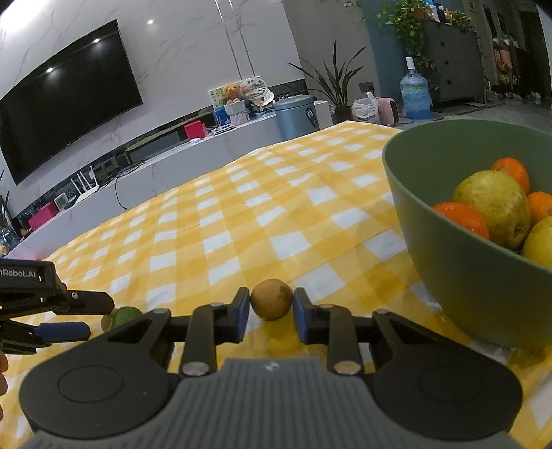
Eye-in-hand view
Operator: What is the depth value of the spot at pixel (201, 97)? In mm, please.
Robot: Close to 1583 millimetres.
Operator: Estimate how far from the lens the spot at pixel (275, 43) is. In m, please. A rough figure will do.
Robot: 1.55 metres or so.
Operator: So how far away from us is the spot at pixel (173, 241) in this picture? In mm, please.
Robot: I'd estimate 291 millimetres.
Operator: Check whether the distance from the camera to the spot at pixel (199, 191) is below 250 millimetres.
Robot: nope
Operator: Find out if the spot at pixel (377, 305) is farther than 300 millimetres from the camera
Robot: nope
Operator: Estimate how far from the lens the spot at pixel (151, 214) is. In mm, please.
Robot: Its depth is about 391 millimetres.
